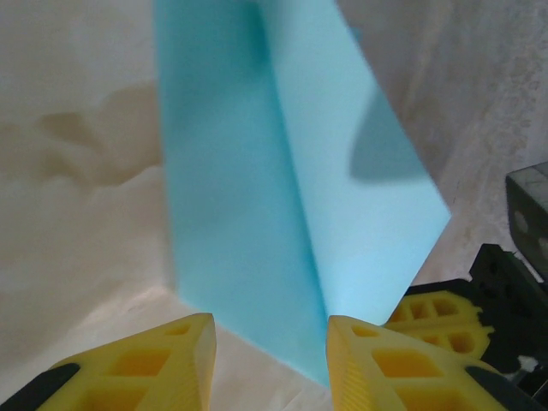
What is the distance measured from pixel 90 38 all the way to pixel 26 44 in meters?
0.014

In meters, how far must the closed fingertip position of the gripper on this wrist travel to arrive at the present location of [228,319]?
0.047

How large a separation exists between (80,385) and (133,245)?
0.160 feet

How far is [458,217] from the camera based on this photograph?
11.75 inches

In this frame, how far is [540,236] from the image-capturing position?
0.437ft

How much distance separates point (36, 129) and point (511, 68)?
0.382 m

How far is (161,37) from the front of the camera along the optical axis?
0.312ft

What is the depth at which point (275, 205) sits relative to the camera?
0.139 meters

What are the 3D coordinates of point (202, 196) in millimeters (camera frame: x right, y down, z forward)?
(-22, -4, 115)

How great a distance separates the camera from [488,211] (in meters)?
0.362

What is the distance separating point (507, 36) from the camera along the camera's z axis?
28.5cm

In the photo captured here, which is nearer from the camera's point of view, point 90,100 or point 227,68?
point 90,100

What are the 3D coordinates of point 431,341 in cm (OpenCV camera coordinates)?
(7.3, 6.0, 15.0)

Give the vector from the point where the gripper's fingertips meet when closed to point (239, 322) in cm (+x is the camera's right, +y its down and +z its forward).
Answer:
(-1.3, 1.3, 4.7)

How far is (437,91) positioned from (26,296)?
239 mm

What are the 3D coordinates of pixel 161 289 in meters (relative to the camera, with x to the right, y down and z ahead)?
(-0.036, 0.027, 0.112)

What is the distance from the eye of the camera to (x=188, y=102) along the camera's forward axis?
10.5 centimetres

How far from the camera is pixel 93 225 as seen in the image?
94 millimetres

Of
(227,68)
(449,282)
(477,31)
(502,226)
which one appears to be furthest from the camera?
(502,226)

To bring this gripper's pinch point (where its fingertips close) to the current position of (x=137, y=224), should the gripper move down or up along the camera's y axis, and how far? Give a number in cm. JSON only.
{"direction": "up", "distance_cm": 2.9}

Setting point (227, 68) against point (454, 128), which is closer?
point (227, 68)

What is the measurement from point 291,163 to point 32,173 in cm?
9.0

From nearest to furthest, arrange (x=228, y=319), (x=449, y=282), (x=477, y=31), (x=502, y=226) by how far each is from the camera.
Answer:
1. (x=228, y=319)
2. (x=449, y=282)
3. (x=477, y=31)
4. (x=502, y=226)

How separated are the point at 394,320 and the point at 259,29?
143 mm

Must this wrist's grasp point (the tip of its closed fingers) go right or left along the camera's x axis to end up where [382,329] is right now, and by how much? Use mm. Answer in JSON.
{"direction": "right", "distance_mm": 27}

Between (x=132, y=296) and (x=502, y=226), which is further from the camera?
(x=502, y=226)

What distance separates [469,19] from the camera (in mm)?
228
